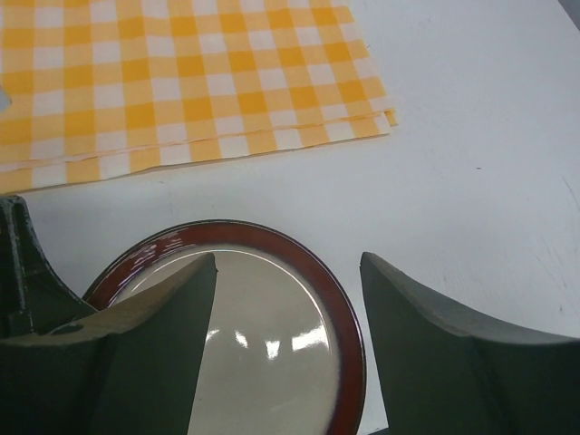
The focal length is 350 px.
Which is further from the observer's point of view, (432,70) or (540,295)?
(432,70)

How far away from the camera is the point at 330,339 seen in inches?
10.38

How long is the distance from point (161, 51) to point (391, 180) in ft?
0.833

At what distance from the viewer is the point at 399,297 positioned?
0.100 metres

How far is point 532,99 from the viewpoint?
38.3cm

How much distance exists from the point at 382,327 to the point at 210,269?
6.8cm

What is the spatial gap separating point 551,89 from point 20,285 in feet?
1.666

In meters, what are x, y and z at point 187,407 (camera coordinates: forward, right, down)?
(0.111, -0.033, 0.058)

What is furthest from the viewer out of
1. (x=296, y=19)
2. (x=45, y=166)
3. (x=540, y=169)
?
(x=296, y=19)

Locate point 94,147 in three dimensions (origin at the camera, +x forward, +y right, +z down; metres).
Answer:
(0.298, -0.167, -0.064)

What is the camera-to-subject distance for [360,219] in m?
0.305

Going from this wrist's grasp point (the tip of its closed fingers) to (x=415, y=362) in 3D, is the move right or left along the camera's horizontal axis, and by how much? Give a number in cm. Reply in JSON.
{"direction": "right", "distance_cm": 3.2}

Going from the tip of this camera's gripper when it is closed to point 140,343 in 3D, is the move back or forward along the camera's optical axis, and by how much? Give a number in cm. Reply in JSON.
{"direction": "back", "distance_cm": 7.3}

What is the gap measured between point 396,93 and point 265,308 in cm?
25.3

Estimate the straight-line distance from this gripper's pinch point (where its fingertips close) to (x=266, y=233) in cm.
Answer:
12.9

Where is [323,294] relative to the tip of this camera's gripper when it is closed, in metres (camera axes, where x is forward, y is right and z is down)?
(0.122, 0.026, 0.037)

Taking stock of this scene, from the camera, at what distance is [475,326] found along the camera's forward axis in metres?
0.076

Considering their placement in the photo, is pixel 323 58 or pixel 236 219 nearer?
pixel 236 219

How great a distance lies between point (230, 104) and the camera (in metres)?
0.328

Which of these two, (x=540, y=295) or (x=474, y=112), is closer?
(x=540, y=295)

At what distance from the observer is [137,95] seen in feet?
1.051

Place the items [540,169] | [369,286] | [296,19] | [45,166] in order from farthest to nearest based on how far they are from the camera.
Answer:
[296,19] > [540,169] > [45,166] > [369,286]

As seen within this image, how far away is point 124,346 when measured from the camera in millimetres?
69

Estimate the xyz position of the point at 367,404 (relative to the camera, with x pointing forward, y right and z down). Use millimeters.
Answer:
(252, 55, 131)

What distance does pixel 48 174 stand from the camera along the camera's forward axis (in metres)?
0.285

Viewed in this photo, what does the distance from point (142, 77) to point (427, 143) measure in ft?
0.913

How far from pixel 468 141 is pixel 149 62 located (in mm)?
320
